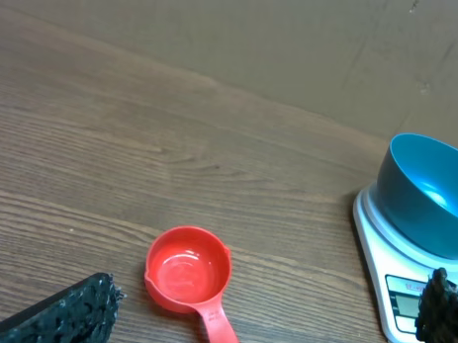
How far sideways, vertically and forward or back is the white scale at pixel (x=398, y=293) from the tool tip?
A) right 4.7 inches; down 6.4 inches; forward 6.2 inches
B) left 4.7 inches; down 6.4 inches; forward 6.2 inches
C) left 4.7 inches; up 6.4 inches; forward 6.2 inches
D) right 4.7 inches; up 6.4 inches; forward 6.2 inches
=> A
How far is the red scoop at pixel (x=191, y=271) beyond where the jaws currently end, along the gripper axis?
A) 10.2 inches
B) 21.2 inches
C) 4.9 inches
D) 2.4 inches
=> C
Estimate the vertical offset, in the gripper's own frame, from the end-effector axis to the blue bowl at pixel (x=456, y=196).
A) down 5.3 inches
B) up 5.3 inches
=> A
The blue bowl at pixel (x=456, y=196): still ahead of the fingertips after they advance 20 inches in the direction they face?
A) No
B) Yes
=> A
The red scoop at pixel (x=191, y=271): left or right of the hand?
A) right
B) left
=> B
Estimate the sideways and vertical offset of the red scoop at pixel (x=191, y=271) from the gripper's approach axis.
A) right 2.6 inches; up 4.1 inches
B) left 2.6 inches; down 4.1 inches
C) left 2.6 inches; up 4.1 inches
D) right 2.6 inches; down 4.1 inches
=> B
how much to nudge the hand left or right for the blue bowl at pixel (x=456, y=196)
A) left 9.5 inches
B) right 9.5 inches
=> B
